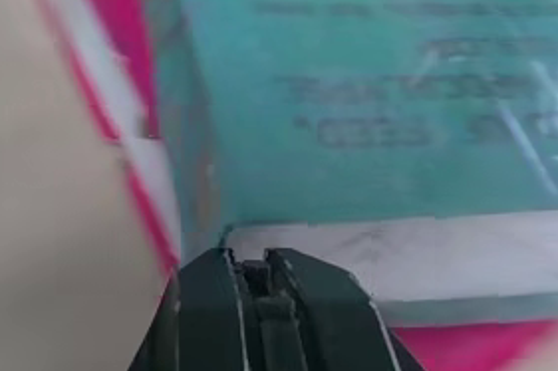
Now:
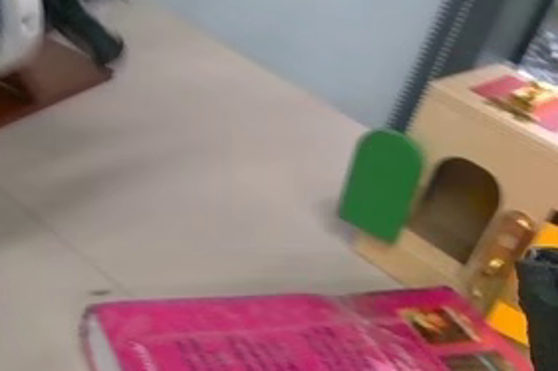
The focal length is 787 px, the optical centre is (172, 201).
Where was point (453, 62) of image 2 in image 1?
out of view
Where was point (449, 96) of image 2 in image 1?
out of view
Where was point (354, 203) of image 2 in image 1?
out of view
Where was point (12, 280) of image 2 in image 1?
out of view
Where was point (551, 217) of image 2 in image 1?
out of view
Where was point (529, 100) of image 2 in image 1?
out of view
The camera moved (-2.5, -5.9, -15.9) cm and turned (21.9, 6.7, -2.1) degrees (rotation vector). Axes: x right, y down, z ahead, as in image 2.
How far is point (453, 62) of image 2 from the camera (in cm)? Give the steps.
In image 1: out of view, so can't triangulate
Estimated depth ~ 80.9 cm
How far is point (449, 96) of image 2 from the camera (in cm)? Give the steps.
In image 1: out of view, so can't triangulate
Estimated depth ~ 46.4 cm
